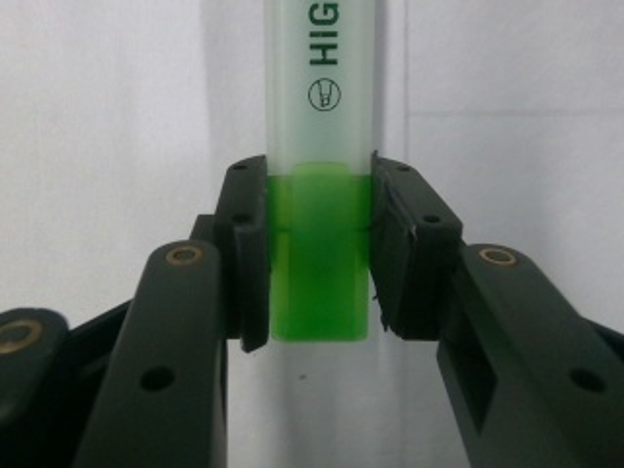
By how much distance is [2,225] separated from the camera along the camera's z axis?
128mm

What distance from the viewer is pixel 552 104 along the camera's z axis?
127 mm

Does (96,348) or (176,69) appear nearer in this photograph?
(96,348)

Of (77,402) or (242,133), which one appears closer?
(77,402)

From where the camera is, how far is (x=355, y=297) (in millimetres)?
98

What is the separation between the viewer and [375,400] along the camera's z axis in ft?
0.42

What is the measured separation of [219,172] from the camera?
127mm

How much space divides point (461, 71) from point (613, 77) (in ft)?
0.14

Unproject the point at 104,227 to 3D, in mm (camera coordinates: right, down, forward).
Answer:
(-64, -2, 128)

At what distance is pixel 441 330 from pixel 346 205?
1.32 inches

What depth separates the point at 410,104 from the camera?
12.6cm

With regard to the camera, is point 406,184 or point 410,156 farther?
point 410,156

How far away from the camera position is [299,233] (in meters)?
0.10

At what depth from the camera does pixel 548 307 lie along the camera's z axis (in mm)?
69

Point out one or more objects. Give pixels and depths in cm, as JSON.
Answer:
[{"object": "highlighter", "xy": [318, 254], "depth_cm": 9.7}]

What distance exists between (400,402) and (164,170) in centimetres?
10.1

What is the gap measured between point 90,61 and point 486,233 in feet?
0.43

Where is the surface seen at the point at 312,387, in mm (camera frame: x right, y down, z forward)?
(0, 47, 129)
